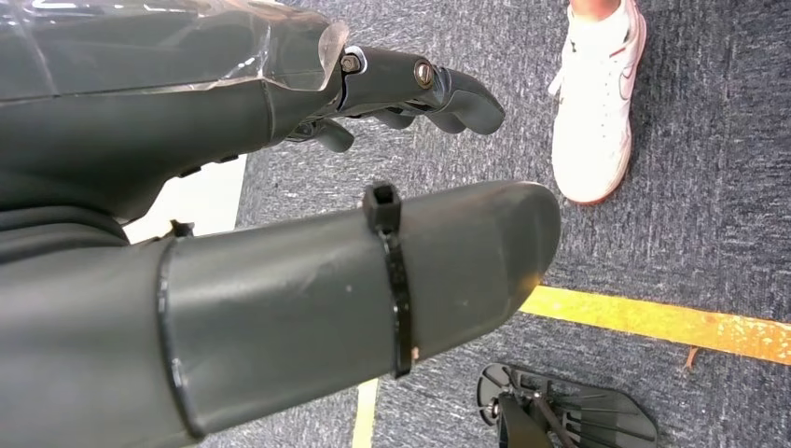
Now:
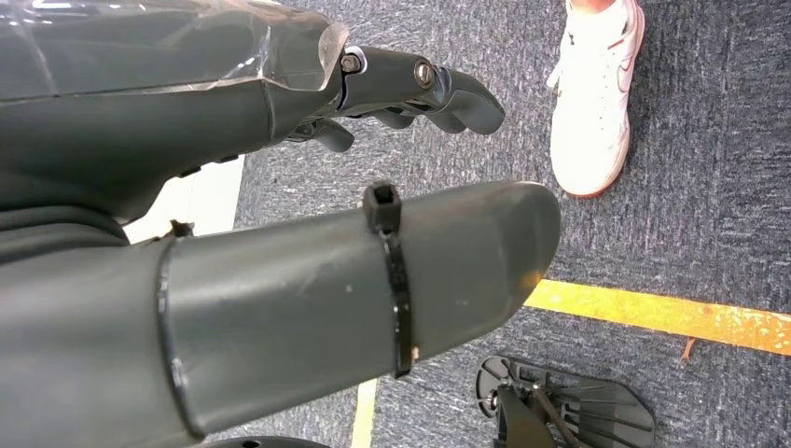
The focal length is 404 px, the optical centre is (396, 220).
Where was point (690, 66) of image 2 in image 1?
[692, 74]
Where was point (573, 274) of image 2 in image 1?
[574, 282]
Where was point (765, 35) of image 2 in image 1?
[767, 44]
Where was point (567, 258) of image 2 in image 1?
[569, 265]
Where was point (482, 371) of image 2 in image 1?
[483, 379]
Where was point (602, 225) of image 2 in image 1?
[603, 232]
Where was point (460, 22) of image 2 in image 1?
[461, 29]
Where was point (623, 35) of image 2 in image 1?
[625, 43]
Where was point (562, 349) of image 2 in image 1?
[564, 357]
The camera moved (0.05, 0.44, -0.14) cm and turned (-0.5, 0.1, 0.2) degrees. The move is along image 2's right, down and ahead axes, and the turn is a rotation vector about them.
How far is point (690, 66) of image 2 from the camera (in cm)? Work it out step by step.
Match in image 1: (692, 74)
Lens distortion: small
With the camera's turn undone = (692, 74) rotated by (0.5, -0.1, -0.2) degrees = (691, 69)
Shift in y = 69 − 66 = 3 px, too small to triangulate
Estimated depth ≈ 52.5 cm
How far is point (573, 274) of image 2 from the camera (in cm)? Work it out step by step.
Match in image 1: (574, 282)
Lens distortion: small
With the camera's turn undone = (574, 282) rotated by (0.5, -0.1, -0.2) degrees = (573, 278)
Shift in y = 278 − 274 = 4 px, too small to triangulate
Estimated depth ≈ 57.8 cm
